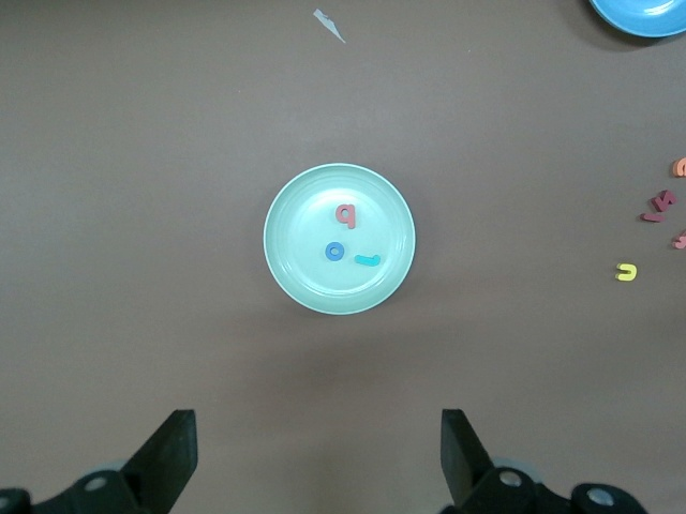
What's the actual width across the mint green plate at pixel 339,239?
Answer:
approx. 196 millimetres
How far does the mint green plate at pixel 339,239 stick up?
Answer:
approx. 23 millimetres
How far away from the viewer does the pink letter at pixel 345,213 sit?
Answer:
approx. 556 millimetres
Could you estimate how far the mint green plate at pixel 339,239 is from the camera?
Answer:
approx. 562 millimetres
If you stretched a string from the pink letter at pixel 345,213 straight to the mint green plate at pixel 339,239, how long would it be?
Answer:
approx. 36 millimetres
